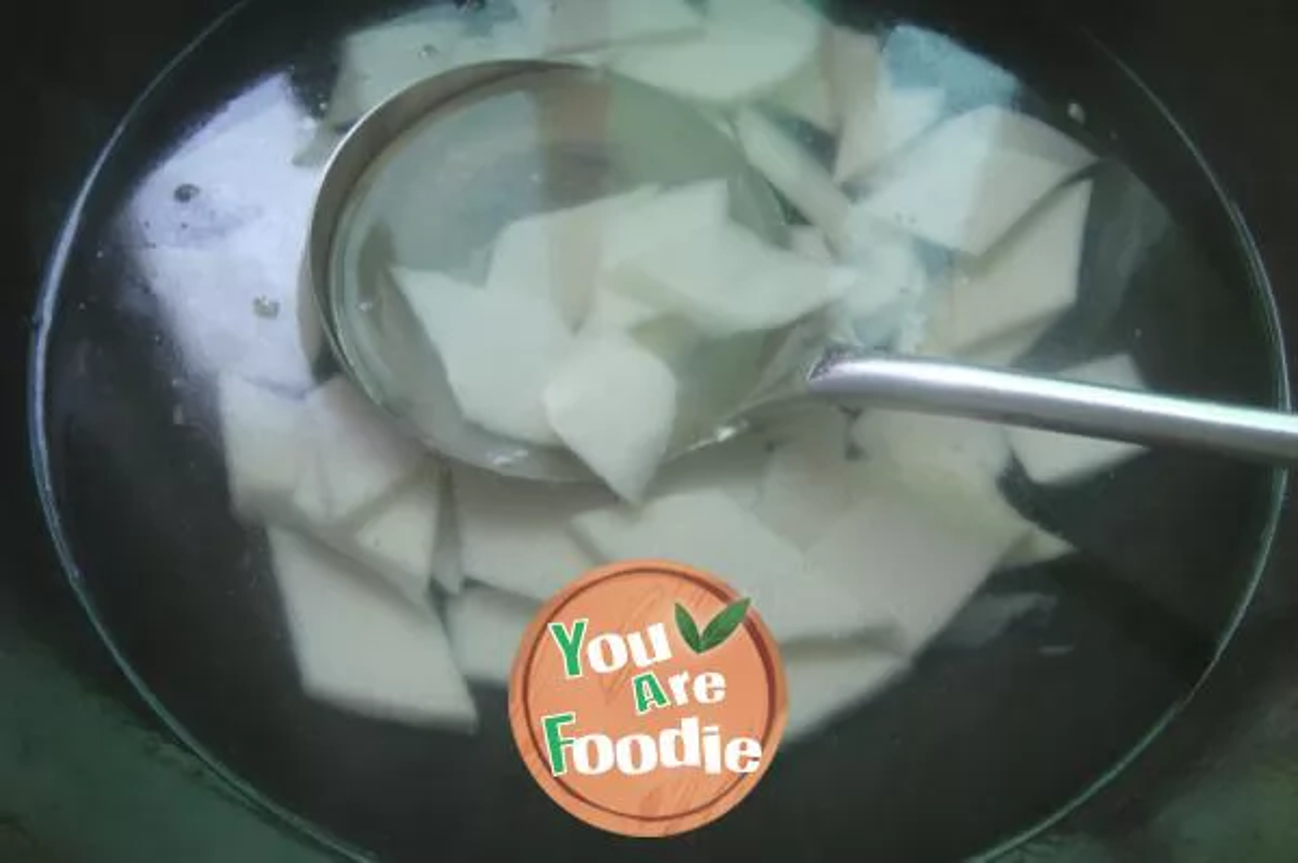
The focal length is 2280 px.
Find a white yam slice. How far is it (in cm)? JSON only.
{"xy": [730, 559], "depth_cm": 42.6}
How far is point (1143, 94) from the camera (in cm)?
48.0
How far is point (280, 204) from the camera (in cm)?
45.4
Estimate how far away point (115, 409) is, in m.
0.44
